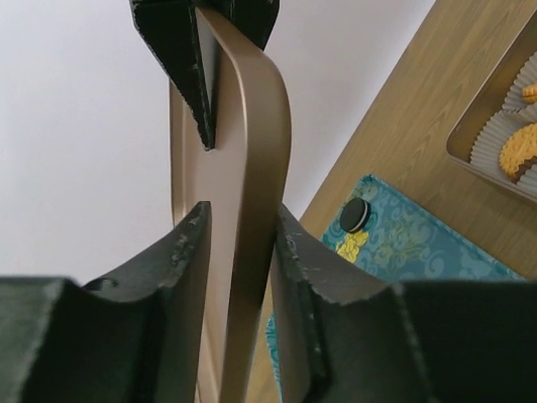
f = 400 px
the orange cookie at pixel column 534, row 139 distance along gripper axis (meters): 0.129
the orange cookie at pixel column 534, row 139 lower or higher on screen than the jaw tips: higher
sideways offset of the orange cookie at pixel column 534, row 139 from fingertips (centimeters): 23.4 to the right
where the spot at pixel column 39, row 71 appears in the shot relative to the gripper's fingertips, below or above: above
